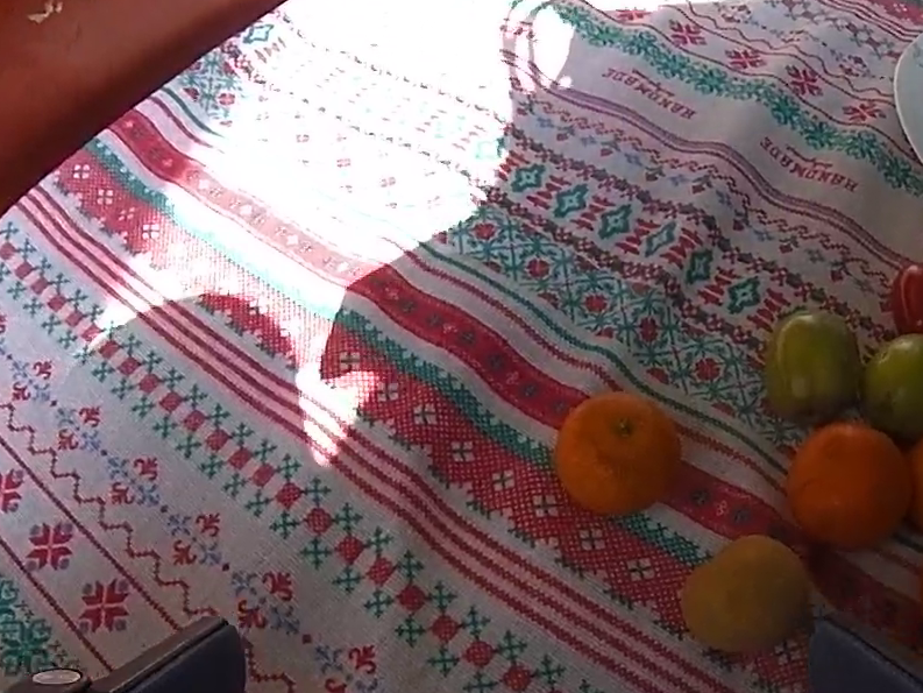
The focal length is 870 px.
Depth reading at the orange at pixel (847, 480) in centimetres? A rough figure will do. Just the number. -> 21
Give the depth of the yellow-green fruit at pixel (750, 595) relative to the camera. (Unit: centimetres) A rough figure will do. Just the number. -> 19
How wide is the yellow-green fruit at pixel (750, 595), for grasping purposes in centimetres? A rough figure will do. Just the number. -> 3
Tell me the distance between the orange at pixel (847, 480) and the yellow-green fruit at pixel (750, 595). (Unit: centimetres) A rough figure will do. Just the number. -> 4
